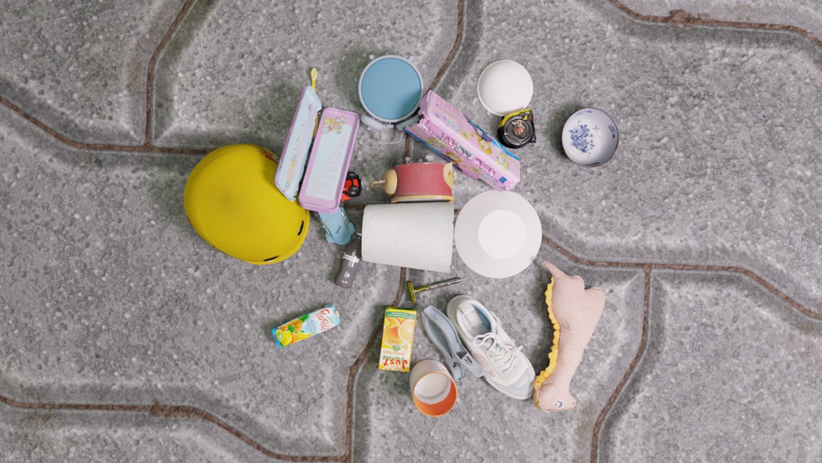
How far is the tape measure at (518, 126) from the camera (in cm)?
113.9
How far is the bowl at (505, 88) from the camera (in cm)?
113.6
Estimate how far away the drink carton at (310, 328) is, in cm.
112.0
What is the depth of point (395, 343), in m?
1.109
